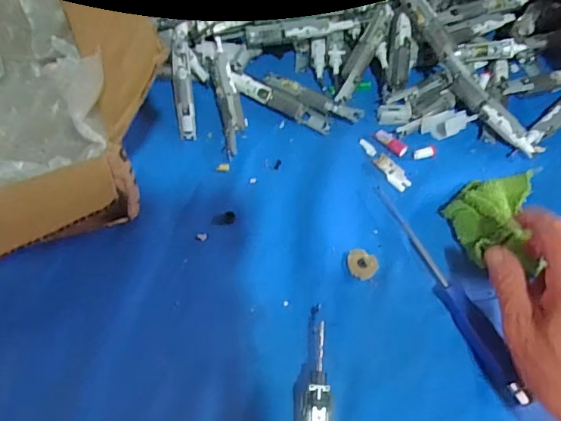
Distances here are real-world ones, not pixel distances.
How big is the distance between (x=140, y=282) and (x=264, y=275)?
0.318 feet

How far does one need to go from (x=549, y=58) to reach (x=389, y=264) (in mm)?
320

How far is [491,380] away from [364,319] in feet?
0.313

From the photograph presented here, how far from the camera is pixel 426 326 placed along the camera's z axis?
1.153 ft

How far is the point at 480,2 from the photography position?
501 mm

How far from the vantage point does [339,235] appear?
0.392 m

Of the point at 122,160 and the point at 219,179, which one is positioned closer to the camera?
the point at 122,160

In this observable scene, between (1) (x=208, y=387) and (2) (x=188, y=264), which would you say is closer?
(1) (x=208, y=387)

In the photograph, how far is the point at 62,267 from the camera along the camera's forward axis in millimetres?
369

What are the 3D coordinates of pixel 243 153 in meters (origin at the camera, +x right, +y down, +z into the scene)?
(-0.035, -0.053, 0.436)

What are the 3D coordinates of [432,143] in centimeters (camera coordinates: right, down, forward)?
(14.3, -6.3, 44.4)

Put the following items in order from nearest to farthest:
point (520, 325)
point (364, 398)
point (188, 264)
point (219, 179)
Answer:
point (520, 325) → point (364, 398) → point (188, 264) → point (219, 179)

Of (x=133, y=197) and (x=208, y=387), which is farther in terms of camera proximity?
(x=133, y=197)

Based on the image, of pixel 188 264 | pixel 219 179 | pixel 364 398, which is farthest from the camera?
pixel 219 179

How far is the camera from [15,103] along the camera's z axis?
0.415 m

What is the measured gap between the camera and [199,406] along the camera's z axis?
0.325 metres

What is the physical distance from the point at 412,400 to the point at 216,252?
18.2 centimetres

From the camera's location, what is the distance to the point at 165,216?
1.307 ft

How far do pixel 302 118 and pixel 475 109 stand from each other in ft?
0.533

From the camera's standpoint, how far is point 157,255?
1.246ft

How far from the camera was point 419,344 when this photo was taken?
1.134ft

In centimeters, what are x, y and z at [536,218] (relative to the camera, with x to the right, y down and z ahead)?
(16.8, 0.5, 31.0)
